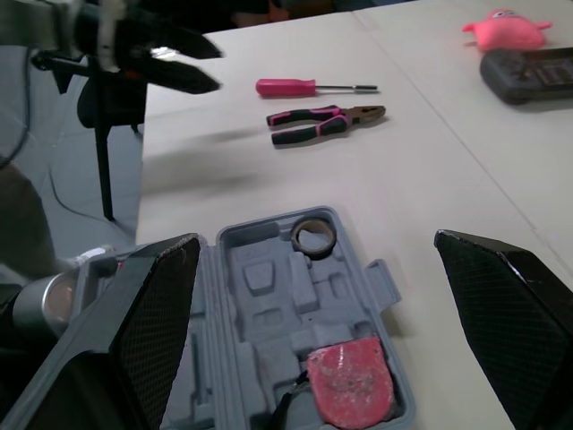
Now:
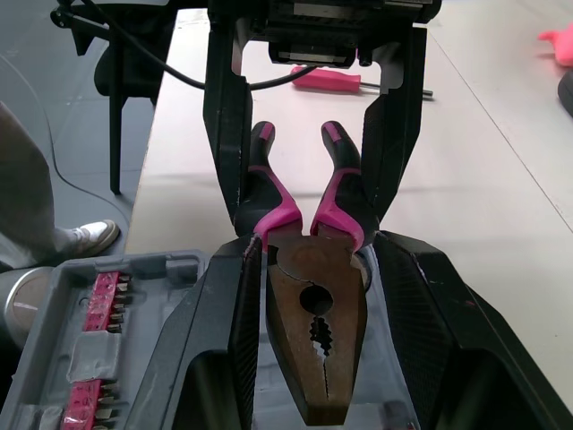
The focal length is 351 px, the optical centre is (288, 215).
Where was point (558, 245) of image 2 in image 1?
[484, 194]
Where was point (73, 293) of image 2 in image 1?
[100, 282]
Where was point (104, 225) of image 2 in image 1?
[102, 250]
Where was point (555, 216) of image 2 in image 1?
[482, 172]
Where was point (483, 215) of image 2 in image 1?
[424, 179]
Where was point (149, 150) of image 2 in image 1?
[143, 164]
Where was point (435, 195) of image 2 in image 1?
[384, 169]
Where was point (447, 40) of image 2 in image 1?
[387, 40]
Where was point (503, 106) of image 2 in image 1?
[437, 89]
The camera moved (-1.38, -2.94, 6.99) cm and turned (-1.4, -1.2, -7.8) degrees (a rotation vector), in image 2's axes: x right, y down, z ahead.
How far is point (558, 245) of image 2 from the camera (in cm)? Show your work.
Same point in image 1: (484, 194)
Lens distortion: small
Without the rotation = (484, 194) rotated by (1.4, 1.2, 7.8) degrees = (496, 213)
Parallax in x = 496 - 558 = -62 px
Pixels from centre = 496 - 288 = 208 px
Depth = (focal length * move right - pixels from centre * move ahead) / parallax = (351 * (-1.38) - 208 * 6.99) / (-62) = (-484.38 - 1453.92) / (-62) = -1938.3 / (-62) = 31.3 cm
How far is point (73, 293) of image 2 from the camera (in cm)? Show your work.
Same point in image 1: (100, 282)
Lens distortion: small
Without the rotation = (100, 282) rotated by (1.4, 1.2, 7.8) degrees = (103, 247)
Parallax in y = 247 - 293 = -46 px
Pixels from centre = 247 - 215 = 32 px
Depth = (focal length * move down - pixels from centre * move ahead) / parallax = (351 * (-2.94) - 32 * 6.99) / (-46) = (-1031.94 - 223.68) / (-46) = -1255.62 / (-46) = 27.3 cm
